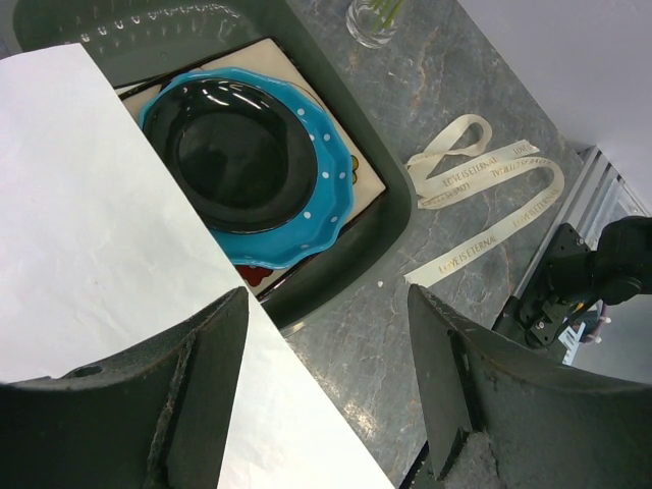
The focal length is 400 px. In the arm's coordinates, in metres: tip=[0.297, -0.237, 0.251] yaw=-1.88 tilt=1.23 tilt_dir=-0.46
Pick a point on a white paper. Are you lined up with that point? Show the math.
White paper: pixel (109, 259)
Going straight down, the gripper lands at: (224, 342)
Error right in the image ≈ -0.095 m
Error up in the image ≈ 0.051 m
Image right, in the arm's axes = (cos(yaw), sin(yaw)) = (cos(-1.88), sin(-1.88)) = (-0.304, -0.953)
Image up, in the arm's axes = (-sin(yaw), cos(yaw)) = (0.953, -0.304)
Move = error right * image right + error up * image up = -0.095 * (-0.304, -0.953) + 0.051 * (0.953, -0.304) = (0.077, 0.075) m
Goal = tip + move = (0.297, -0.237) + (0.077, 0.075) = (0.374, -0.162) m
Distance to move = sqrt(0.077^2 + 0.075^2) = 0.107 m
Lined up (within 0.02 m)? 0.107 >= 0.02, so no
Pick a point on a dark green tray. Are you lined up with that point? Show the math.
Dark green tray: pixel (139, 40)
Going straight down, the gripper lands at: (224, 342)
Error right in the image ≈ -0.110 m
Error up in the image ≈ 0.288 m
Image right, in the arm's axes = (cos(yaw), sin(yaw)) = (cos(-1.88), sin(-1.88)) = (-0.304, -0.953)
Image up, in the arm's axes = (-sin(yaw), cos(yaw)) = (0.953, -0.304)
Move = error right * image right + error up * image up = -0.110 * (-0.304, -0.953) + 0.288 * (0.953, -0.304) = (0.308, 0.017) m
Goal = tip + move = (0.297, -0.237) + (0.308, 0.017) = (0.605, -0.220) m
Distance to move = sqrt(0.308^2 + 0.017^2) = 0.308 m
Lined up (within 0.02 m)? 0.308 >= 0.02, so no
